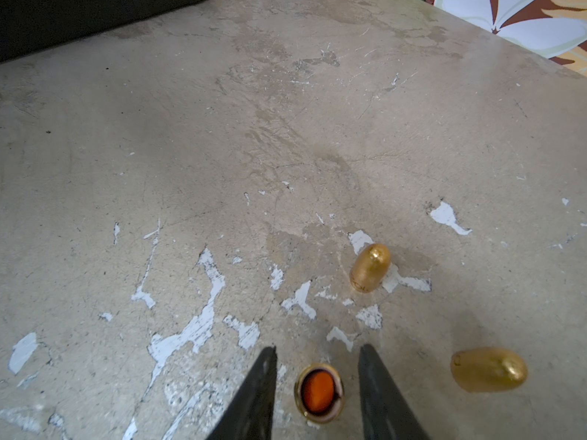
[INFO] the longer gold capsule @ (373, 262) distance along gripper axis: 0.05 m
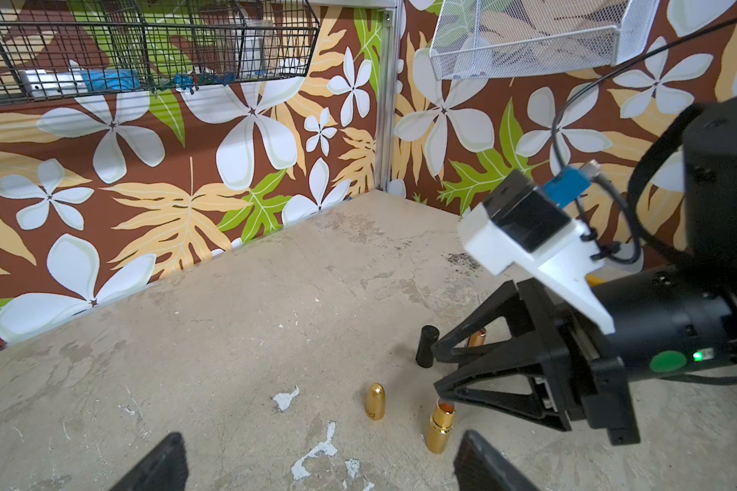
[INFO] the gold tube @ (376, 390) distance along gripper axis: 0.17 m
